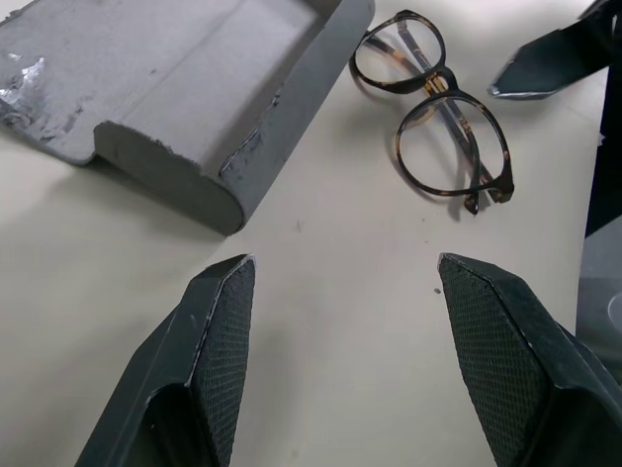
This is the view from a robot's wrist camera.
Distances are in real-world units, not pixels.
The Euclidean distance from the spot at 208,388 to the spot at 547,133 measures 26.5 cm.
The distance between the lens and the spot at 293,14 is 23.3 cm.
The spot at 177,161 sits 12.8 cm from the camera.
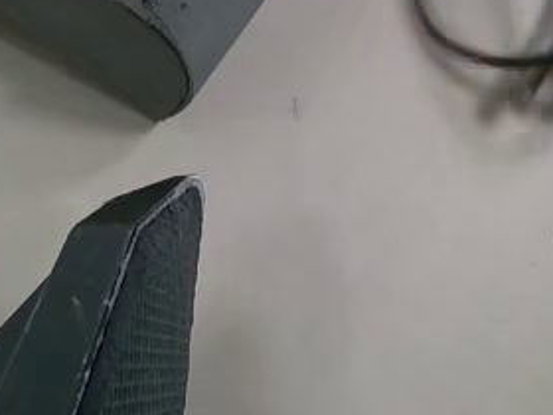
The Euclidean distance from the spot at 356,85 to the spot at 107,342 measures 12.6 cm.
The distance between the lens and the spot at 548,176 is 18.3 cm.
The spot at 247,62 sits 18.0 cm from the camera.
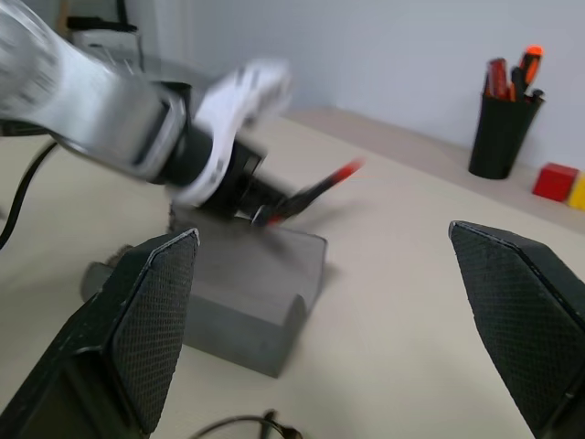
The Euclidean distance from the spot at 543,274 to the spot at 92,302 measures 8.2 cm.
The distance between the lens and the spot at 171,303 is 8.1 cm.
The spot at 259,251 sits 31.3 cm from the camera.
